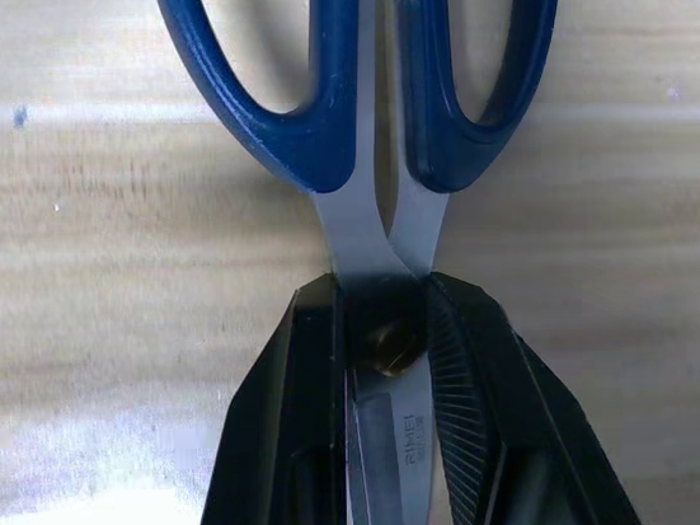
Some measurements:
what is distance of the dark blue scissors at [365, 80] to the camera
Tell me briefly. -> Estimated at 8.6 centimeters.
Check which of pixel [163, 256] and pixel [445, 346] is farther from the camera. Tell me briefly. -> Pixel [163, 256].
What distance is pixel [422, 137] from the camera at? Tell me briefly. -> About 8.8 centimeters.
